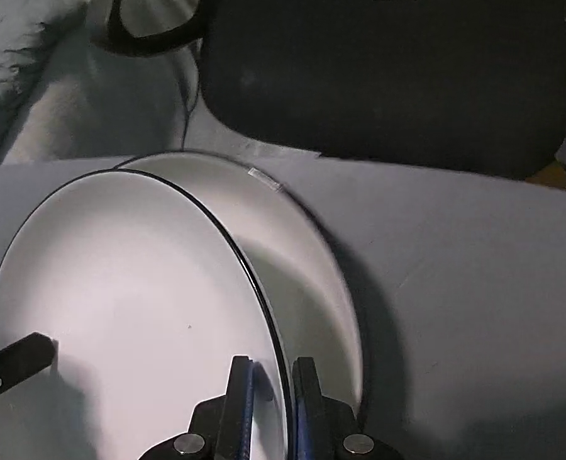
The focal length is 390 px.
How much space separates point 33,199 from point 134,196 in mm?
168

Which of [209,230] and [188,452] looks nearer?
[188,452]

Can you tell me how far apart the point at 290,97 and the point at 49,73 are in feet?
1.80

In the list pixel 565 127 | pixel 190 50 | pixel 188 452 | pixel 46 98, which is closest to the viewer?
pixel 188 452

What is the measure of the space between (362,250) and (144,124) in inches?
33.74

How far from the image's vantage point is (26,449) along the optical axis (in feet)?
0.46

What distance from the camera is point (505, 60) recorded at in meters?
0.34

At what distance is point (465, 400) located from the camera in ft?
0.45

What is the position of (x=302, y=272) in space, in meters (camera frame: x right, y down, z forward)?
(0.008, 0.017, 0.154)

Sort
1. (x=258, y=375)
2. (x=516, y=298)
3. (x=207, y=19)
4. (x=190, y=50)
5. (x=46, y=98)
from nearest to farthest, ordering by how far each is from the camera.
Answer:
(x=258, y=375)
(x=516, y=298)
(x=207, y=19)
(x=46, y=98)
(x=190, y=50)

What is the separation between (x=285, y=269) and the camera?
155mm

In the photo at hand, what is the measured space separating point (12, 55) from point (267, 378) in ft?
2.56

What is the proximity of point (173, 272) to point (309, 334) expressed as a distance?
0.188 feet

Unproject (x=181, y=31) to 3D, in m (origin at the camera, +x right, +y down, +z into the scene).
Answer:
(-0.131, -0.268, 0.457)

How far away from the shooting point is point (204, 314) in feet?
0.43

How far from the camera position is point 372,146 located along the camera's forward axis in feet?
1.35

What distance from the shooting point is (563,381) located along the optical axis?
0.12m

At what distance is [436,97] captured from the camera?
0.37m

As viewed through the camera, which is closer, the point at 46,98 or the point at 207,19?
the point at 207,19

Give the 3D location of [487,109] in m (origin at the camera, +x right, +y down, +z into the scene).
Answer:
(0.212, -0.130, 0.352)

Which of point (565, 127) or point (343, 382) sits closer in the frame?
point (343, 382)

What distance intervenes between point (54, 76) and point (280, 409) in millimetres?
801

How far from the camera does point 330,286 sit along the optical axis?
0.15m
